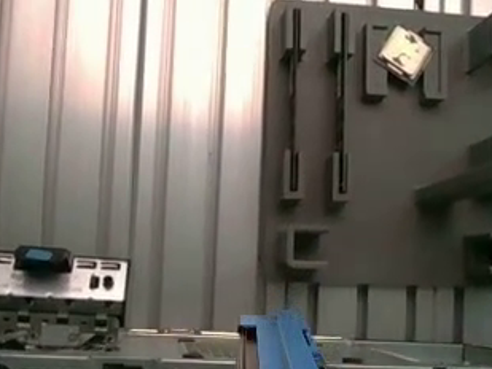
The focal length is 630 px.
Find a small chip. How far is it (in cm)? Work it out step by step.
Position in the image: (403, 53)
Edges: (386, 43), (426, 66)
Size in the image = sqrt((426 - 386)^2 + (66 - 43)^2) = 46 px
Actual size ≈ 3.6 cm
Distance from the camera = focal length * actual size / size in the image = 630 * 3.6 / 46 = 49.3 cm
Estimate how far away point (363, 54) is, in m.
0.482
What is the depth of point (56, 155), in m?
0.459
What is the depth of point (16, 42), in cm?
45.7
